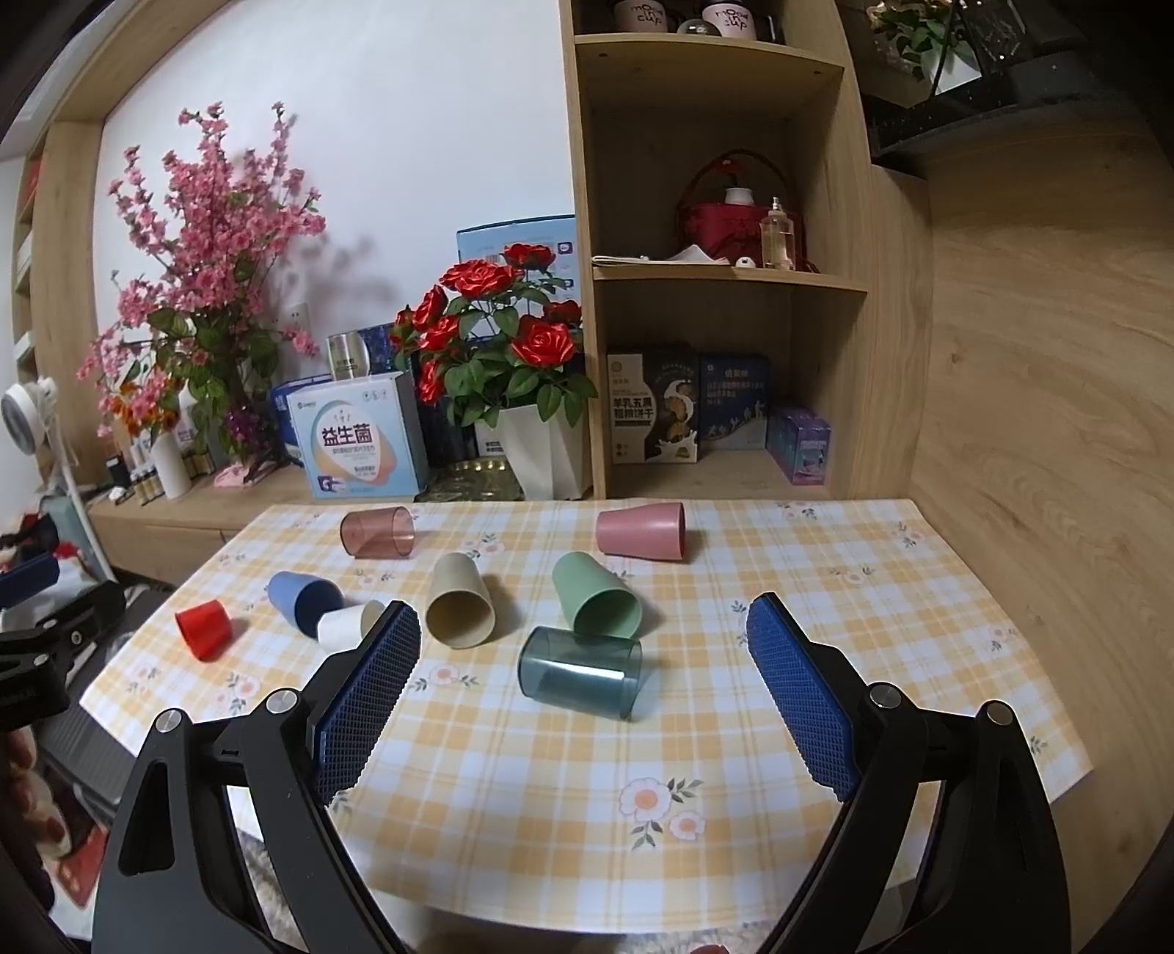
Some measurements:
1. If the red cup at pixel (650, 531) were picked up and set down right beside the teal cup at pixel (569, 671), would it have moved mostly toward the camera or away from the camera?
toward the camera
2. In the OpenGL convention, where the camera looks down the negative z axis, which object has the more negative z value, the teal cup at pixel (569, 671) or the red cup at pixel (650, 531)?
the red cup
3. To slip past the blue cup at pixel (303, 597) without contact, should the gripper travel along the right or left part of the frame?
right
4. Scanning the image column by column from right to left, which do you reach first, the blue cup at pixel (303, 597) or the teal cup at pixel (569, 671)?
the teal cup
